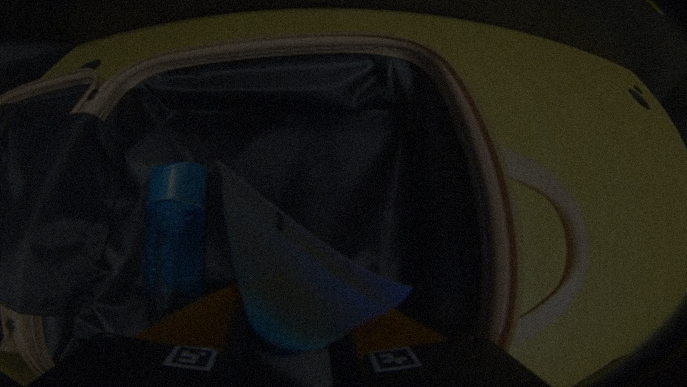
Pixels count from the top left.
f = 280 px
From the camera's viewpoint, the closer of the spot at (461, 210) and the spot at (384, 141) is the spot at (461, 210).
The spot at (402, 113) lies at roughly 202 mm from the camera.
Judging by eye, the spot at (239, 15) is 300 mm from the camera.
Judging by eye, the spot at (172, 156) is 177 mm from the camera.
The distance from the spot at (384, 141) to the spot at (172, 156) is 156 mm.
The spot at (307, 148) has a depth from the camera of 195 mm.
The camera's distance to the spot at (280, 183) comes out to 183 mm.
